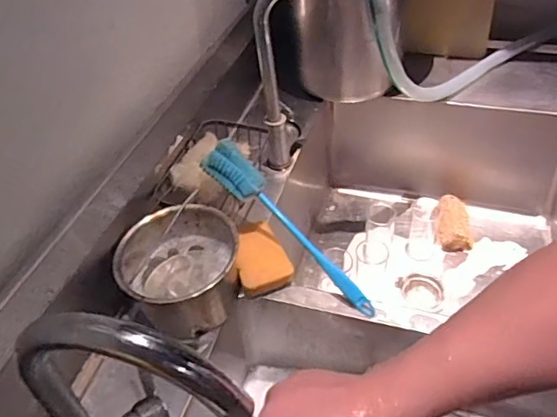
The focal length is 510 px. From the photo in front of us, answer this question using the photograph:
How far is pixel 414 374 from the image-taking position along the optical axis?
1.259 feet

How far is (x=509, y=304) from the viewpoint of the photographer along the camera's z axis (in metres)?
0.37

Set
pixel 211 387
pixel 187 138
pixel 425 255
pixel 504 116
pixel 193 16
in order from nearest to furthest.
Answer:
1. pixel 211 387
2. pixel 187 138
3. pixel 193 16
4. pixel 504 116
5. pixel 425 255

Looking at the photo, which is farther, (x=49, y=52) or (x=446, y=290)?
(x=446, y=290)

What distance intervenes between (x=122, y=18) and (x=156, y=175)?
0.23m

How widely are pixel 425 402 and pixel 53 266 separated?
0.44 metres

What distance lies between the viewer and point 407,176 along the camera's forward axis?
1.25 metres

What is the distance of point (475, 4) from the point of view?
1.26 meters

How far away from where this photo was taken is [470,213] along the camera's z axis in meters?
1.17

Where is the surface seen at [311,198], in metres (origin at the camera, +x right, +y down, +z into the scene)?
(0.083, -0.030, 1.284)

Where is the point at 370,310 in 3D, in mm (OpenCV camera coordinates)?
(123, 132, 697)

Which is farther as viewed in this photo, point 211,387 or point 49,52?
point 49,52

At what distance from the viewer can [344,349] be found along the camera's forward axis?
0.81 m

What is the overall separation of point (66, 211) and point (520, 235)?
3.109 ft

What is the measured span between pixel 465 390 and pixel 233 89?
68.1 centimetres

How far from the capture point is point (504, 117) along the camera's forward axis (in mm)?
1037

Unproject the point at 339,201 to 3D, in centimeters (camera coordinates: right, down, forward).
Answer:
(15.4, -2.2, 127.6)

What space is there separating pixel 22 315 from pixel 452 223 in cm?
85.4

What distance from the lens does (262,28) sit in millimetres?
784

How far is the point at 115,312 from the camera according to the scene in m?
0.74

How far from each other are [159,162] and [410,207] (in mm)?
681

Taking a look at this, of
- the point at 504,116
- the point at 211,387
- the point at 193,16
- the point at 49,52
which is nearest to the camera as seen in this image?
the point at 211,387

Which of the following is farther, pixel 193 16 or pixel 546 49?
pixel 546 49
